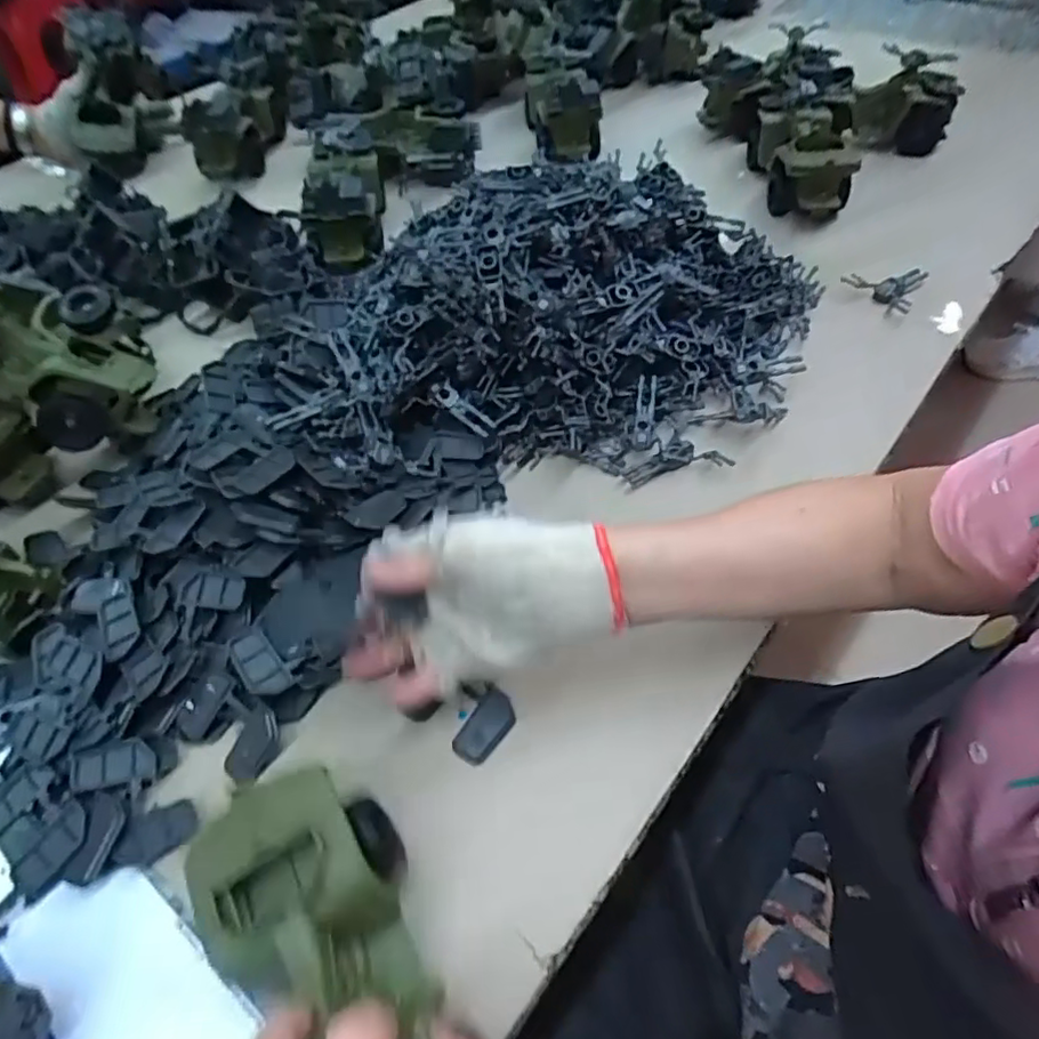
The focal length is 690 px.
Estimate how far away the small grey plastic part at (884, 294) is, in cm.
67.5
